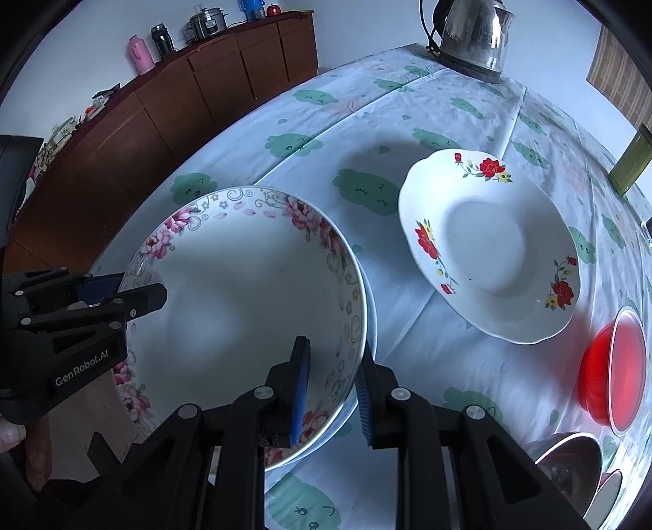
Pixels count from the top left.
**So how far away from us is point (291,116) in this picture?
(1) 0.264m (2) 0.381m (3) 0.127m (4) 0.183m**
1

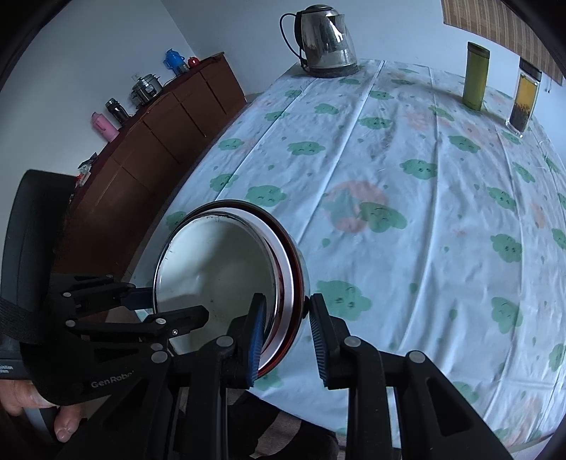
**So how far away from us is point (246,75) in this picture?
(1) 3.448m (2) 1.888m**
2

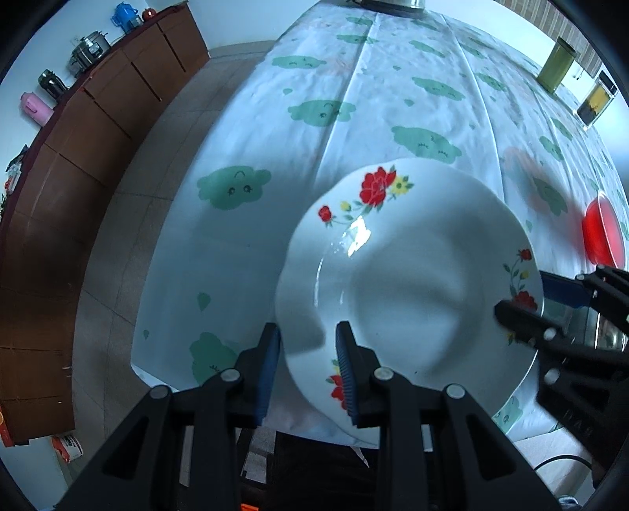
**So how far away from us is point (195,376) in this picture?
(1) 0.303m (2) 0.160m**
2

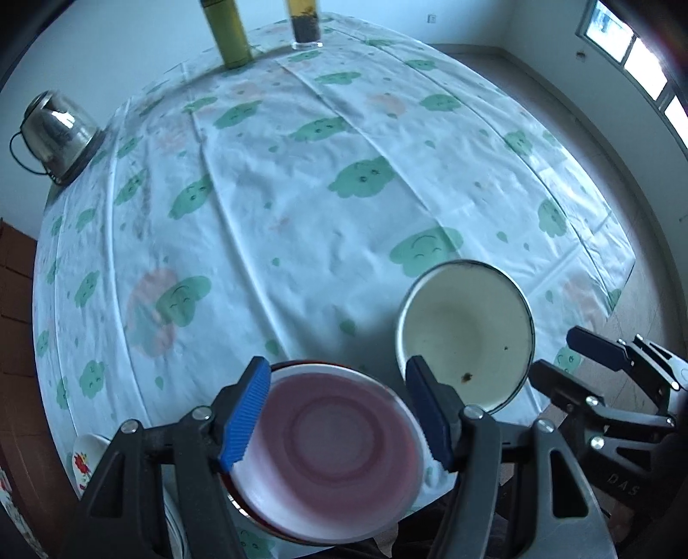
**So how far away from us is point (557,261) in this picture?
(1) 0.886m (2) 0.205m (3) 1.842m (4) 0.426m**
2

